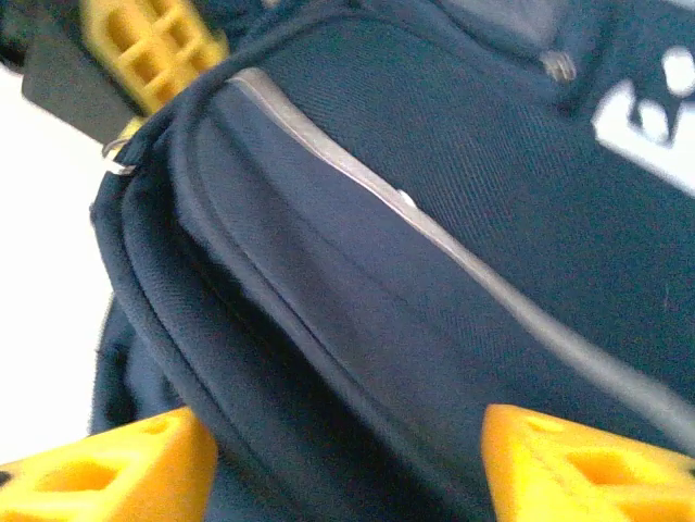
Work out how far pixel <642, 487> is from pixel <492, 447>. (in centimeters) 3 centimetres.
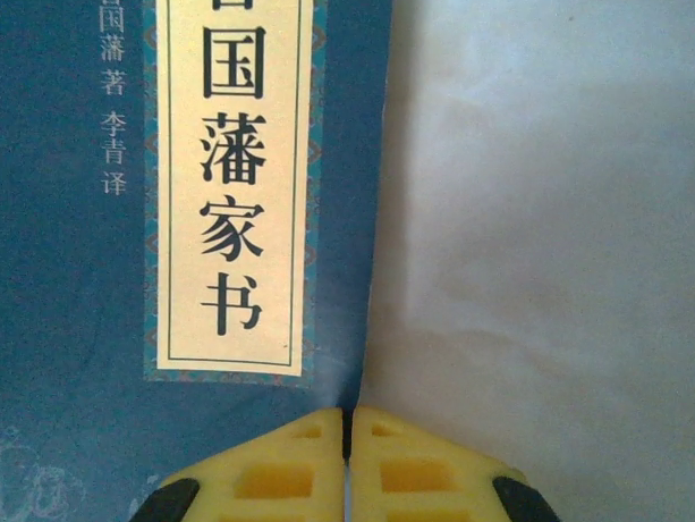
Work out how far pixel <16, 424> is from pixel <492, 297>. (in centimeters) 11 centimetres.
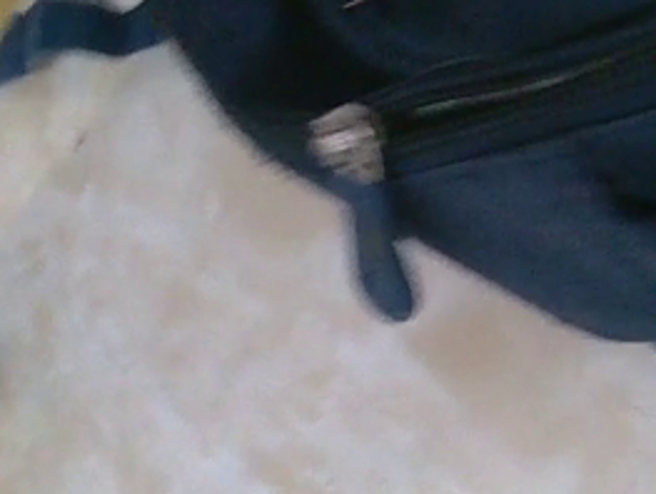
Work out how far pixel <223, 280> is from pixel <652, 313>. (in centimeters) 15 centimetres.
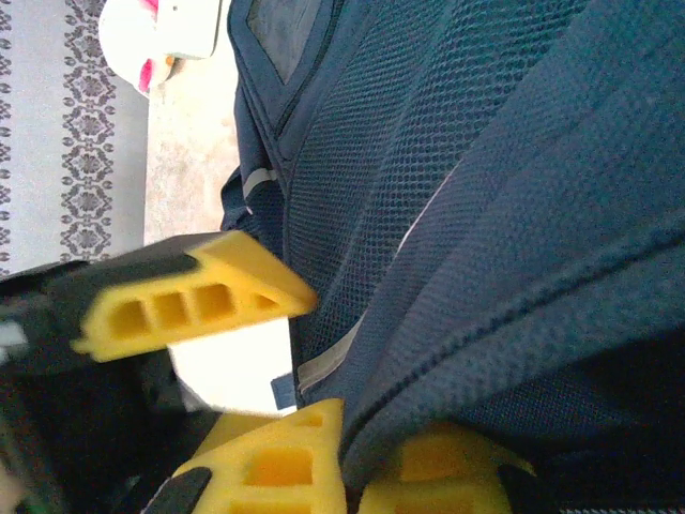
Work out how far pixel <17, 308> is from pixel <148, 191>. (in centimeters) 59 centimetres.
